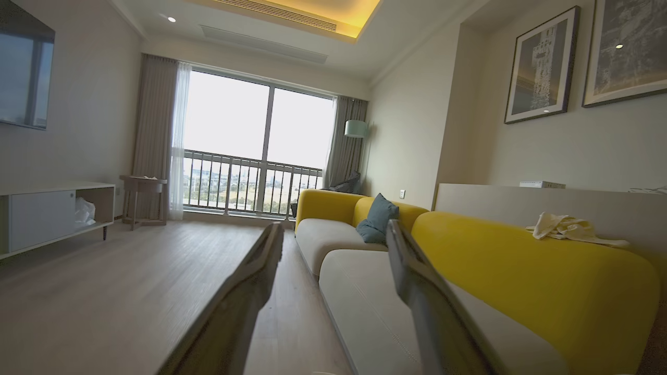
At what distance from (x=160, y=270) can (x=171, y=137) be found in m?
1.71

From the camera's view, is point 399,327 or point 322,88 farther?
point 322,88

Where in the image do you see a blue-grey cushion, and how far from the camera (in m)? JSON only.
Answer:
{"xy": [378, 226], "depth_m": 1.679}

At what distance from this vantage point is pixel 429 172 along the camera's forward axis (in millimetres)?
1789

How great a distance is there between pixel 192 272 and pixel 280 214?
1729mm

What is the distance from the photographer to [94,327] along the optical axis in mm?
1034

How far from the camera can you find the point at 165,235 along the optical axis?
235.0 cm

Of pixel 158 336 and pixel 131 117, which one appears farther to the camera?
pixel 131 117

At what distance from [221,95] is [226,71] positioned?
1.095 ft

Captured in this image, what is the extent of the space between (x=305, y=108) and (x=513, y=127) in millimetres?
2493

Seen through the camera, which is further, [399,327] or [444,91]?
[444,91]

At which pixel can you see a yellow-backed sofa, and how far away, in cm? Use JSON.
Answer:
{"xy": [521, 260], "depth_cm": 87.9}

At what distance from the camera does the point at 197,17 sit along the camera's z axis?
2.45 metres

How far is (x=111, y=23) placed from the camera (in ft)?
7.15

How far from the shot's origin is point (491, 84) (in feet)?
5.51

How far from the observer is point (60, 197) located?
149.2 cm

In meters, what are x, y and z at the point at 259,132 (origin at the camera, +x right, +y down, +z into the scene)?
(-0.947, -0.690, 3.339)

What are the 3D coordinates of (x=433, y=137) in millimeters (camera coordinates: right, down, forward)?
(715, -341, 1808)

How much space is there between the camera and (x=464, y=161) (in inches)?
68.62

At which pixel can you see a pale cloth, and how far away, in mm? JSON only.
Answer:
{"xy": [568, 229], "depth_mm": 817}
